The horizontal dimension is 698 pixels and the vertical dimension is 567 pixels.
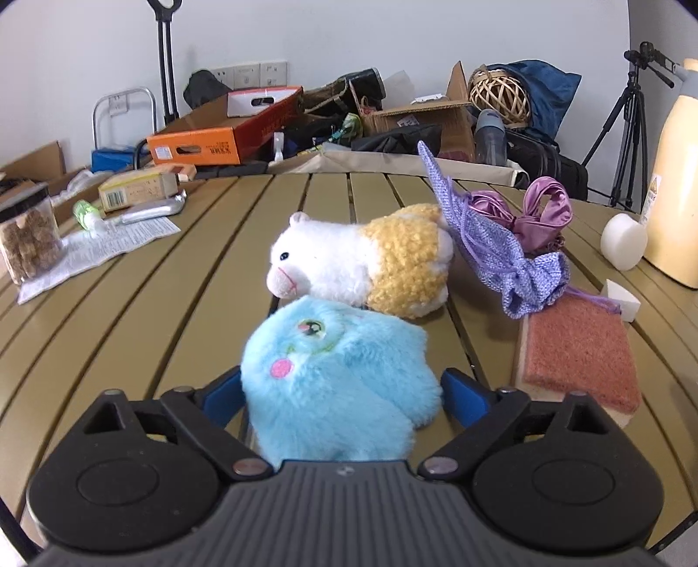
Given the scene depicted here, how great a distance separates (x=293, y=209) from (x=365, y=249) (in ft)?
0.709

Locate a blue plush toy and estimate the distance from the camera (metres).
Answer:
(340, 384), 0.115 metres

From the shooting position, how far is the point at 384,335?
0.445 feet

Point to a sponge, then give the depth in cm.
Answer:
(576,353), 13.2 cm

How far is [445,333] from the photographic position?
196mm

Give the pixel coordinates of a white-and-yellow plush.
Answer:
[362,262]

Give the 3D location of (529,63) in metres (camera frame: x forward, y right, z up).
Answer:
(0.712, 0.572, 0.715)

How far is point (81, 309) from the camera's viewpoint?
8.02 inches

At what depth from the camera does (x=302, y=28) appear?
2.509 ft

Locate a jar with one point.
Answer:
[29,236]

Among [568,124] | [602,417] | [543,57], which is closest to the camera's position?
[602,417]

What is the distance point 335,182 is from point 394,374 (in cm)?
39.0

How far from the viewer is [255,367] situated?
0.121 metres

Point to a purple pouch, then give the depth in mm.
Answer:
(502,253), 167 mm

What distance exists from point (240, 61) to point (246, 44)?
0.063 m

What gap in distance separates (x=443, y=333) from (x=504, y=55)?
1101 mm

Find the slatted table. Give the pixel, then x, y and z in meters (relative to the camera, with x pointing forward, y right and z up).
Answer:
(131, 327), at (0.191, -0.151, -0.025)

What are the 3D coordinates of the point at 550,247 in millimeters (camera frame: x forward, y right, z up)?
(284, 207, 45)

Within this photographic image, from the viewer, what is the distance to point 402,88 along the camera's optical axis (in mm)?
787

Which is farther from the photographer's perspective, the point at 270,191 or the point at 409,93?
the point at 409,93

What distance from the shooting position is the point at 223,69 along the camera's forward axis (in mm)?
821

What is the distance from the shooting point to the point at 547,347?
0.137 meters

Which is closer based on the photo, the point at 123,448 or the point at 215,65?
the point at 123,448
